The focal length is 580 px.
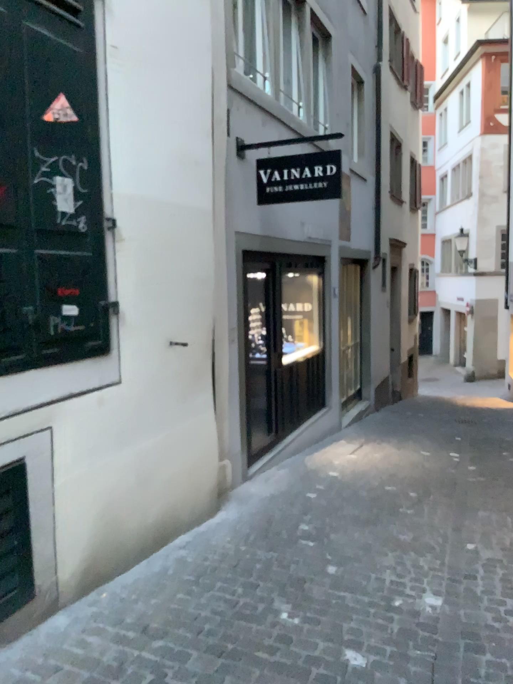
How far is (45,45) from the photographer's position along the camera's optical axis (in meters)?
2.46

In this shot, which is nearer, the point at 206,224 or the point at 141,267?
the point at 141,267

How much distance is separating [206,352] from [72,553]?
5.59 feet

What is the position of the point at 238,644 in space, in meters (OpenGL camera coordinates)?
(-0.08, -1.33, -2.48)

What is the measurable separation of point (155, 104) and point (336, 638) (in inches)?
114

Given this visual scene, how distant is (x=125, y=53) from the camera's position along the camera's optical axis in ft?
9.78

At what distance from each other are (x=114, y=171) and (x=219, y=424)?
2422mm

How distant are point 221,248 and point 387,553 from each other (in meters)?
2.56

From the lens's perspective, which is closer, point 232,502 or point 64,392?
point 64,392

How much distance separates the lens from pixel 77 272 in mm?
2701

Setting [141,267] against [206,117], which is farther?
[206,117]

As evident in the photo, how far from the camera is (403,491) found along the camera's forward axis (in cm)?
495

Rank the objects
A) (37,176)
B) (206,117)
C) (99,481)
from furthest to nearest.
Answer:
(206,117), (99,481), (37,176)

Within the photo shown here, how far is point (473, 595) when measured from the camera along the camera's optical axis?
10.2 feet

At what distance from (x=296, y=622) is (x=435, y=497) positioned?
254 centimetres

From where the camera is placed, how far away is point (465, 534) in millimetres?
4031

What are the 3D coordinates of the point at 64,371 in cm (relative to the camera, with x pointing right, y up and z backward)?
(-88, -17, -264)

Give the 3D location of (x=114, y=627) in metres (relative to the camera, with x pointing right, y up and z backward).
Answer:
(-0.62, -1.30, -2.55)

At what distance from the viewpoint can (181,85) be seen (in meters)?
3.47

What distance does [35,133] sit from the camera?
7.91 feet

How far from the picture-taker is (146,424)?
3287 mm

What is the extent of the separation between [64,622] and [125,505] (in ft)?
2.24

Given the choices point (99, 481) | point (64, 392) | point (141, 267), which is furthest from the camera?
point (141, 267)
